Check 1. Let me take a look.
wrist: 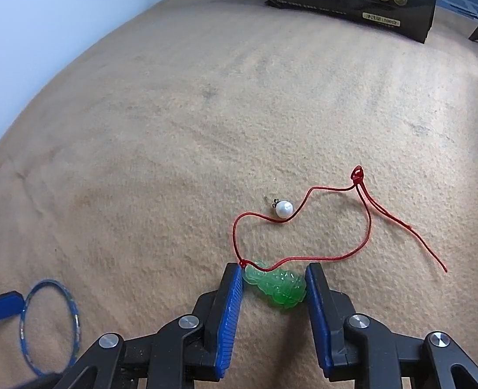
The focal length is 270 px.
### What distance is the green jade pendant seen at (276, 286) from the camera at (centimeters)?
About 11.6 cm from the camera.

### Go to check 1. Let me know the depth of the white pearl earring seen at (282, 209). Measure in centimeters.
13.4 cm, roughly.

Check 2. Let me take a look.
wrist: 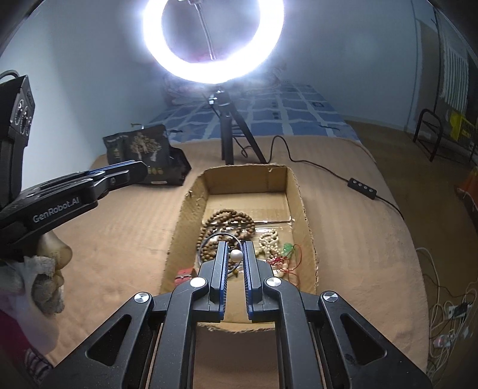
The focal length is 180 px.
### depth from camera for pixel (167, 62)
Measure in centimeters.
Pixel (167, 62) sits about 26.0 cm away.

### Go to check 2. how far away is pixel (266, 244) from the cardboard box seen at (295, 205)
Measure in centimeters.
Just about 7.4 cm.

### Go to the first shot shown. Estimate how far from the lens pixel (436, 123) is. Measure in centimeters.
15.1 cm or so.

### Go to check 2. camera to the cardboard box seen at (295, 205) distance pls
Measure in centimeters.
It's roughly 27.6 cm from the lens.

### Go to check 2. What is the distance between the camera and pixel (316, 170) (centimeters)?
Pixel (316, 170) sits about 39.0 cm away.

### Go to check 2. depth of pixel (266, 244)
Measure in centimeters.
Around 27.1 cm.

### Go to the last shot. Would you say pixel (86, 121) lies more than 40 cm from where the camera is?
yes

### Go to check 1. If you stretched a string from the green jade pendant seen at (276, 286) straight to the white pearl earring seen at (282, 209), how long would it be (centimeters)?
My estimate is 3.9 cm.

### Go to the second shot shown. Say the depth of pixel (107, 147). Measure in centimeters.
It's roughly 40.2 cm from the lens.

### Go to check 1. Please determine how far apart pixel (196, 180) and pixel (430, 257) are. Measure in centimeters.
Around 13.8 cm.

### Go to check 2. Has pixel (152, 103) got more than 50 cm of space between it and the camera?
yes

